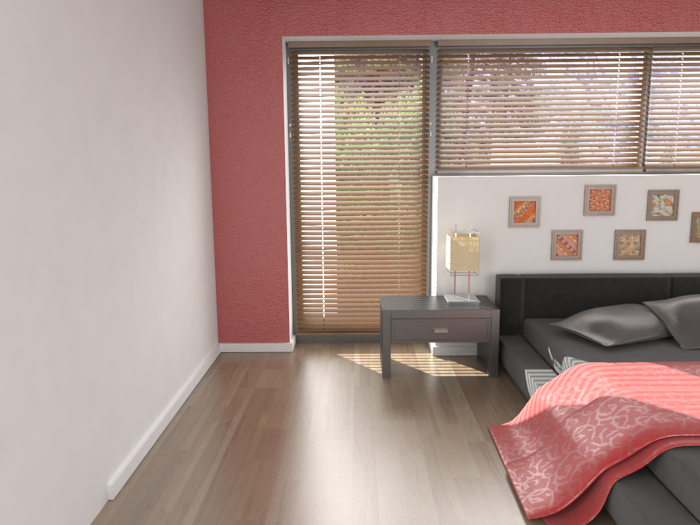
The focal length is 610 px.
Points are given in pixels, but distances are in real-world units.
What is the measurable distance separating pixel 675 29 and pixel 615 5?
1.37 ft

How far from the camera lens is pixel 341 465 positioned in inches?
103

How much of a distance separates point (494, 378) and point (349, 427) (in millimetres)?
1109

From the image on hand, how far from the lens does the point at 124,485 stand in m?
2.47

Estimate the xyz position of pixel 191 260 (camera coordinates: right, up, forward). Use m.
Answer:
(-0.93, 0.01, 3.56)

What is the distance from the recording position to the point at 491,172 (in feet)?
13.7

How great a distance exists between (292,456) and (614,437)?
1.34 metres

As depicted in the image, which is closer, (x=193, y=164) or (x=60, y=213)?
(x=60, y=213)

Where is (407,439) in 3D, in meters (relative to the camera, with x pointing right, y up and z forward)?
(0.27, -0.84, 2.86)

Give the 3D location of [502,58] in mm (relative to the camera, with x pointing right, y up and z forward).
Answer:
(1036, 1390, 4131)

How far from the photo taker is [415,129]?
417 centimetres

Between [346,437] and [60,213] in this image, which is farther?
[346,437]

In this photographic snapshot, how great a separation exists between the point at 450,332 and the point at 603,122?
6.06 ft

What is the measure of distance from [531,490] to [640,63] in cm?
314

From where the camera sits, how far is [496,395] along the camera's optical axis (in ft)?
11.1

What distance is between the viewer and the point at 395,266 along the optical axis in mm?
4316

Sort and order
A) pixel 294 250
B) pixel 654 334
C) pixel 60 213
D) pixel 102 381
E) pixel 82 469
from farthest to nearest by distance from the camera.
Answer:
pixel 294 250, pixel 654 334, pixel 102 381, pixel 82 469, pixel 60 213

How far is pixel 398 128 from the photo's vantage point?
166 inches

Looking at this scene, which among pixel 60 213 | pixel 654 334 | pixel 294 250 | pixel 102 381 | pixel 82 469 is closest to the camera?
pixel 60 213

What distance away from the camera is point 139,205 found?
273 centimetres

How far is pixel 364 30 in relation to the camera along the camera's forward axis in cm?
388

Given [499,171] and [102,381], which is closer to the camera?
[102,381]

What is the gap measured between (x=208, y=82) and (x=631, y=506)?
3338 mm
